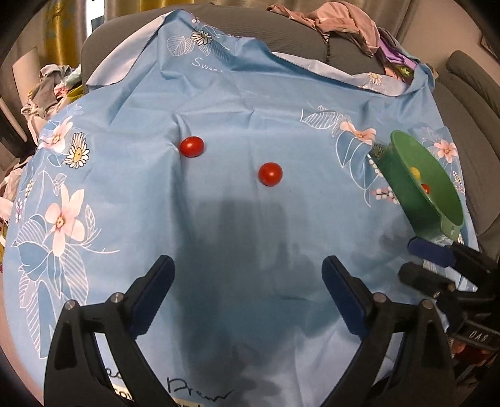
Q1. In screen terms, is the blue cloth located at (249, 327) up or down from the dark red tomato located at (269, 172)?
A1. down

Q2. Versus the blue cloth located at (249, 327), is the dark red tomato located at (269, 172) closer or farther in camera depth?
A2. farther

Q3. Is the dark red tomato located at (269, 172) thinner than 1 cm across?
A3. No.

